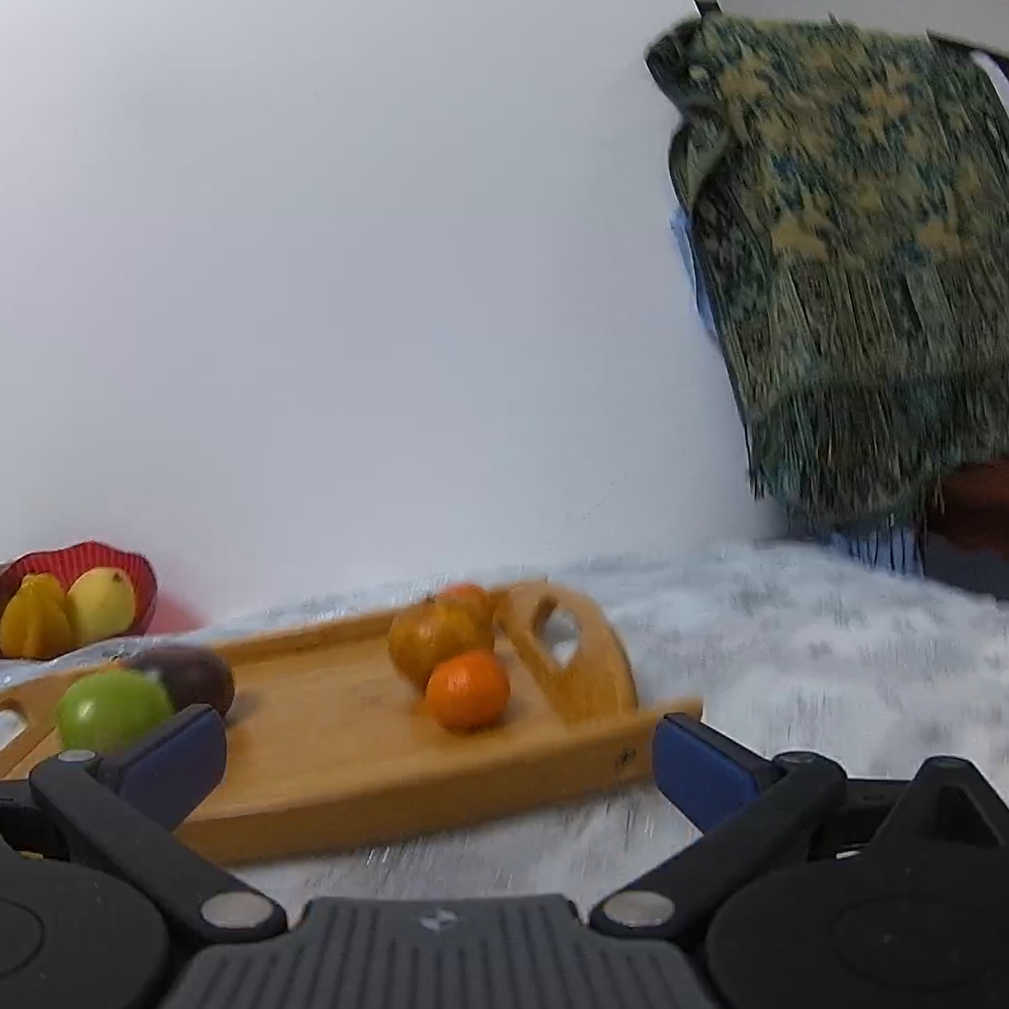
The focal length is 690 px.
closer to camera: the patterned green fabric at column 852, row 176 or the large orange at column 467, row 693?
the large orange
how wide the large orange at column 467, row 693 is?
0.038 metres
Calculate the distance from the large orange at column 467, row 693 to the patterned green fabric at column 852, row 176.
0.789 metres
